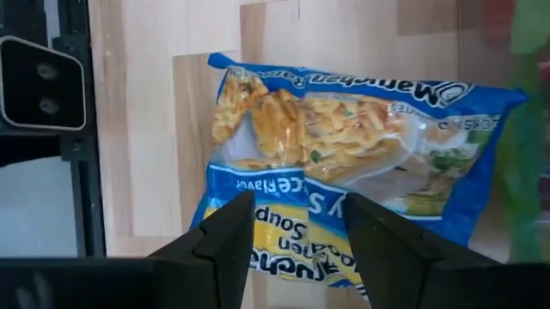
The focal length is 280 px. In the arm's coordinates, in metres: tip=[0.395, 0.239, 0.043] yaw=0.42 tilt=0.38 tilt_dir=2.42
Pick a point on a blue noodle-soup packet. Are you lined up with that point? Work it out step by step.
Blue noodle-soup packet: pixel (345, 163)
Spot straight below the gripper: (303, 200)
Offset right in the image ≈ 0.016 m
Offset up in the image ≈ 0.016 m
Image right, in the arm's axes = (cos(yaw), sin(yaw)) = (cos(0.42), sin(0.42)) = (0.913, 0.408)
Image up, in the arm's axes = (-sin(yaw), cos(yaw)) = (-0.408, 0.913)
Move = offset right × image right + offset up × image up = 0.016 × (0.913, 0.408) + 0.016 × (-0.408, 0.913) = (0.008, 0.021) m
Target = tip + move = (0.395, 0.239) + (0.008, 0.021) = (0.403, 0.260) m
Length of the move = √(0.008² + 0.021²) = 0.022 m
Lined up (within 0.02 m)? 0.022 ≥ 0.02, so no
